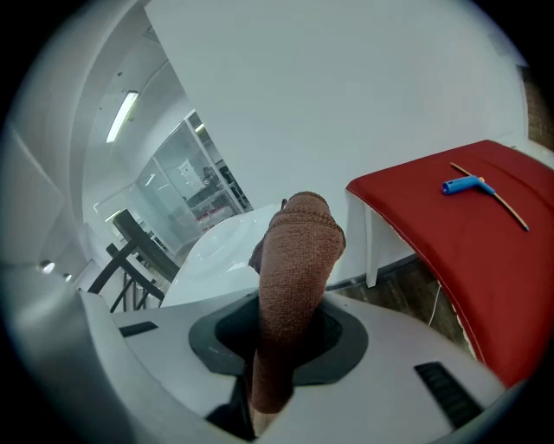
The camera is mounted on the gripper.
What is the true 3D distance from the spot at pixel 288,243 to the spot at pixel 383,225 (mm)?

584 millimetres

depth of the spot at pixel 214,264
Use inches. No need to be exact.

8 inches

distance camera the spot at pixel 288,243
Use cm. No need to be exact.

8 centimetres

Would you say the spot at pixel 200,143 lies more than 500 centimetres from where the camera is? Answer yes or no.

no

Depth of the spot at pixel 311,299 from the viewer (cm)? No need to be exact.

7 centimetres

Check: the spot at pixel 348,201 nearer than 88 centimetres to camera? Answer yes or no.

yes

